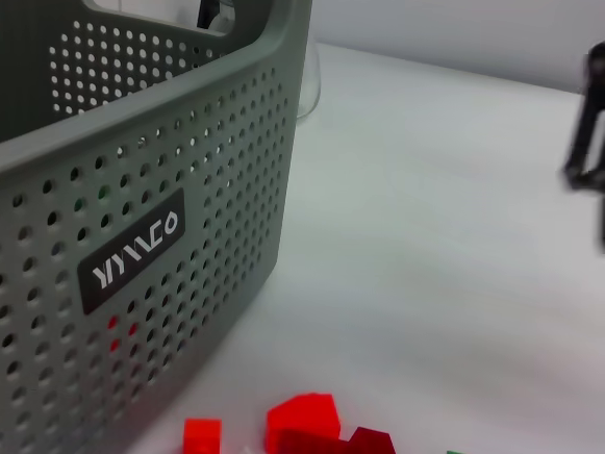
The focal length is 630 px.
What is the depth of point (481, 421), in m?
0.298
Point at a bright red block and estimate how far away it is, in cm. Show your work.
Location: (201, 433)
Opposite edges: (183, 436), (220, 436)
Size in the image = 220 - 183 = 37 px
Actual size ≈ 1.5 cm
Depth = focal length * actual size / size in the image = 630 * 1.5 / 37 = 25.5 cm
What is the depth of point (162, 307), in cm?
25.2
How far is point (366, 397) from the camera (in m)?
0.306
